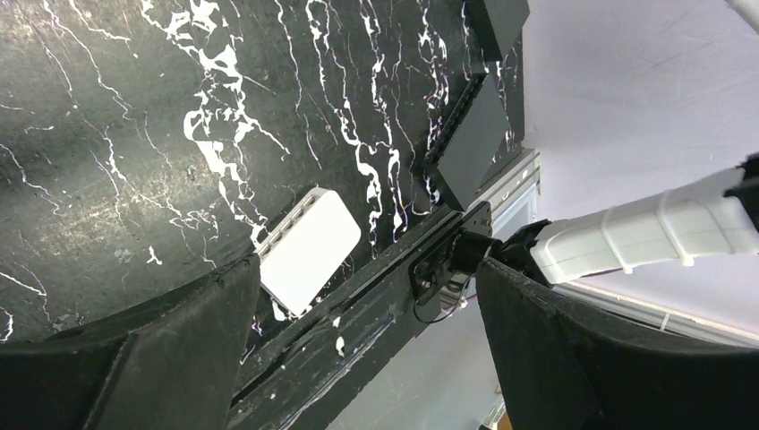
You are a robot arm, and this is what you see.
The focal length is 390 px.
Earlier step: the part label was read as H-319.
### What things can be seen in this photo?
A black marble-patterned surface with white veins, a white block, dark flat blocks, dark gripper fingers, and a white robot arm part.

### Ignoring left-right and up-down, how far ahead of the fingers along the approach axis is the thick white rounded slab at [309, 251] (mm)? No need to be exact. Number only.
118

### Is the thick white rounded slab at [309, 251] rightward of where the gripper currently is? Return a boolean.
false

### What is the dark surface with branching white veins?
A marble-patterned tabletop

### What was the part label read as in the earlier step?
The part label was read as H-319.

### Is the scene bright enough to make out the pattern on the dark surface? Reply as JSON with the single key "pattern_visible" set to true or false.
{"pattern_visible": true}

